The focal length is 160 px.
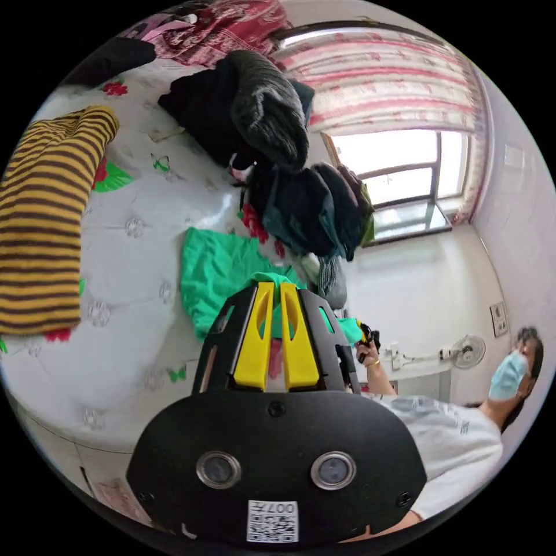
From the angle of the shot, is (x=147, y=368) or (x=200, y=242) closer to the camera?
(x=147, y=368)

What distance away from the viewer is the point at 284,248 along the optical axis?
0.80 metres

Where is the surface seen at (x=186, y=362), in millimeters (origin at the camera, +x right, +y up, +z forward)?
(-185, -156, 272)

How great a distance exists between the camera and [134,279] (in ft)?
0.71

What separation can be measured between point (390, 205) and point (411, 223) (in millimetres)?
490

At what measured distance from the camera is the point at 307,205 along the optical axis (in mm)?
566

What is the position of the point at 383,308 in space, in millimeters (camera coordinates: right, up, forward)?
(1653, -404, 2289)

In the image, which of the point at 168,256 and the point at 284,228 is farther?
the point at 284,228

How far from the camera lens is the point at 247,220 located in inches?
22.02

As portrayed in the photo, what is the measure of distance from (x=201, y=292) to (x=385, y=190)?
3.04 meters

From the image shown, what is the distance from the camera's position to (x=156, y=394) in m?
0.19

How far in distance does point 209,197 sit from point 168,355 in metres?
0.41

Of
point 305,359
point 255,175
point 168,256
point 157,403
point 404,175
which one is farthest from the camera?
point 404,175

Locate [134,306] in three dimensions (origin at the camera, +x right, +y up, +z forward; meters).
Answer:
(-0.245, -0.039, 0.209)

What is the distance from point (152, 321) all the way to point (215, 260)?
0.19 meters

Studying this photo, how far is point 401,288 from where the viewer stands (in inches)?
86.78

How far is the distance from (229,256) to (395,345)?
8.804ft

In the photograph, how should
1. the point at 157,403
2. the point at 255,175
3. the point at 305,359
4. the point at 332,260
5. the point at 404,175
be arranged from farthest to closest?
the point at 404,175 → the point at 332,260 → the point at 255,175 → the point at 157,403 → the point at 305,359

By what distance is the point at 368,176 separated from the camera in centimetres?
194.0

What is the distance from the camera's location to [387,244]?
244.8 centimetres

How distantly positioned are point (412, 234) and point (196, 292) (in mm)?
3099

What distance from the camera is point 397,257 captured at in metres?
2.33
